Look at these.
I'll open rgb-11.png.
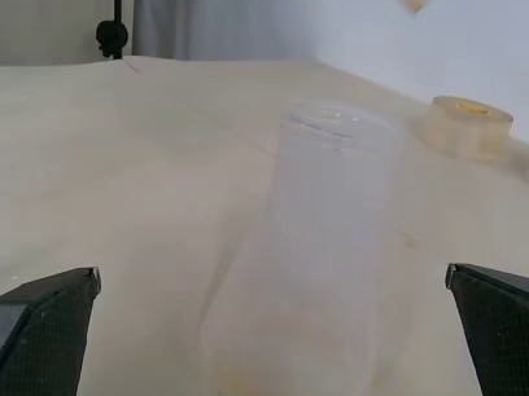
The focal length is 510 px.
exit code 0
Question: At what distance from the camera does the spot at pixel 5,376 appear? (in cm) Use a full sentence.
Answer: The spot at pixel 5,376 is at a depth of 6.1 cm.

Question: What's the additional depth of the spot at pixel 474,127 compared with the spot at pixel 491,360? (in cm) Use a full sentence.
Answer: From the viewpoint, the spot at pixel 474,127 is farther than the spot at pixel 491,360 by approximately 55.4 cm.

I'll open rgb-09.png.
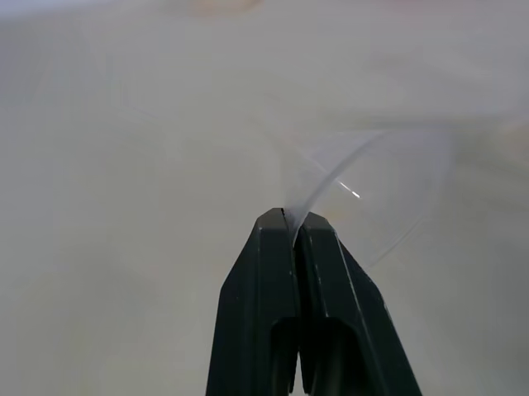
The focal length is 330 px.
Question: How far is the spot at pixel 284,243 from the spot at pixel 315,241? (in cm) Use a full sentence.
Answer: A straight line from the spot at pixel 284,243 to the spot at pixel 315,241 would be 0.7 cm long.

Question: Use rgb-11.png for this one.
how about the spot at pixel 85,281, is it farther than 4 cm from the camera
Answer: Yes

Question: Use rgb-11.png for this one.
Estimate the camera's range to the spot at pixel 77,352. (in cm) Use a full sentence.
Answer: The range from the camera to the spot at pixel 77,352 is 8.8 cm.

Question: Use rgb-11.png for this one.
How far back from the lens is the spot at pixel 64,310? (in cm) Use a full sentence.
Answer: The camera depth at the spot at pixel 64,310 is 8.2 cm.

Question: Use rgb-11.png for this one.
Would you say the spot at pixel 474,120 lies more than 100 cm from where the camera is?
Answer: No

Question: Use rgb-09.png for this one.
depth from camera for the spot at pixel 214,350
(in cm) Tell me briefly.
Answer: The spot at pixel 214,350 sits 5.8 cm from the camera.

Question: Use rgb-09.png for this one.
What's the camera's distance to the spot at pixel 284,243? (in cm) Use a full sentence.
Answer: In camera coordinates, the spot at pixel 284,243 has a depth of 7.2 cm.

